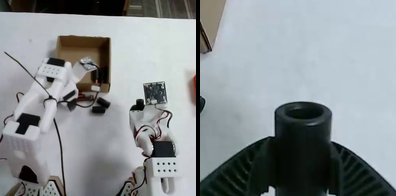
[request] Which one is farther, camera-wise: the black sleeve @ <303, 131> or the point at <324, 80>? Reply in plain English.
[reply] The farther one is the point at <324, 80>.
[request] Quick sanity check: the point at <261, 120> more than 30 cm out from the camera?
[reply] No
[request] In this picture, how far from the camera is the point at <293, 82>? Reply in plain English.
[reply] Maybe 21.7 cm.
[request] what is distance of the point at <354, 192> to the camera
Reply in plain English.
[reply] I'd estimate 9.9 cm.
